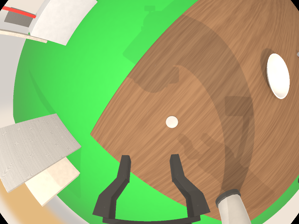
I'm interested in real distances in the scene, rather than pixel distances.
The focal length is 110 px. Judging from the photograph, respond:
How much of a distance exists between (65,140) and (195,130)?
1.348 meters

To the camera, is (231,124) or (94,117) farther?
(94,117)

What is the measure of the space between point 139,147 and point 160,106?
0.111 meters

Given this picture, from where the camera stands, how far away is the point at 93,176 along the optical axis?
3.909ft

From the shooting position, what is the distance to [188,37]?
0.194 m

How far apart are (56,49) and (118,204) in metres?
2.400

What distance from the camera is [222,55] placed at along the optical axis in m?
0.185

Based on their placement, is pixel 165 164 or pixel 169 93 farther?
pixel 165 164

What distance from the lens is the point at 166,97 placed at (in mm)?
226

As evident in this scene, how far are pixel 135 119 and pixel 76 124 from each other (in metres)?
1.171

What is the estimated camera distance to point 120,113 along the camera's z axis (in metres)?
0.253

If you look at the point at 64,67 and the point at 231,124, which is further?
the point at 64,67

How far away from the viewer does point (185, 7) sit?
0.661 metres

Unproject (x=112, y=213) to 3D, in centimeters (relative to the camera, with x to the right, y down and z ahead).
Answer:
(-3.4, 9.3, 6.9)

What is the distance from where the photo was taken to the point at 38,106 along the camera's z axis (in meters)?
1.282

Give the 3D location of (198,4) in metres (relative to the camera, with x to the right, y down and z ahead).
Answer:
(0.122, -0.267, 0.167)

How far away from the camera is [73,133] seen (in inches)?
44.16

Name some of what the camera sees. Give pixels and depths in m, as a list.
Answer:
- bowl (271,78): 0.154 m
- coin (172,121): 0.230 m
